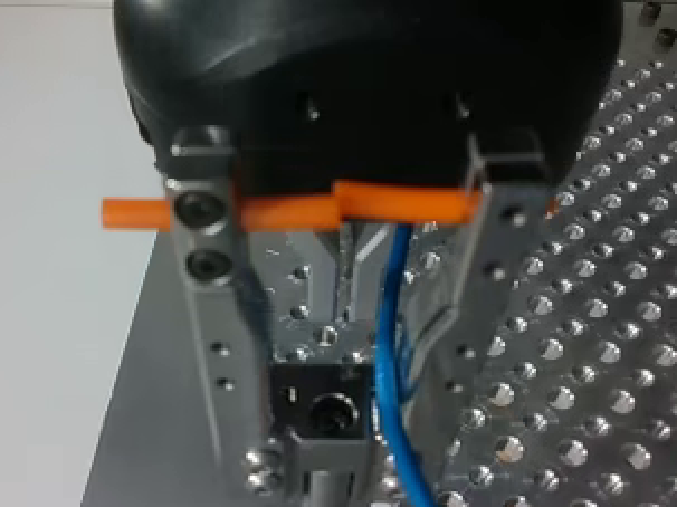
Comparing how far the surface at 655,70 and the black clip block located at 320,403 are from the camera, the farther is the surface at 655,70.
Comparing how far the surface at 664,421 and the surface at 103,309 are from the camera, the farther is the surface at 103,309.
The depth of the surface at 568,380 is 9 in.
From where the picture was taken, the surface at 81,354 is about 10 in away.
